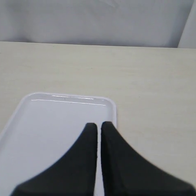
Order the tray near (43,130) and the spot at pixel (66,53) by distance to the camera: which is closest?
A) the tray near (43,130)
B) the spot at pixel (66,53)

A)

From the camera, how far is the spot at pixel (30,64)?
A) 30.7 centimeters
B) 53.8 centimeters

B)

Work out how far the spot at pixel (69,123) is from the camera's viewpoint.
A) 59.4 centimeters
B) 36.2 centimeters
C) 97.2 centimeters

B)

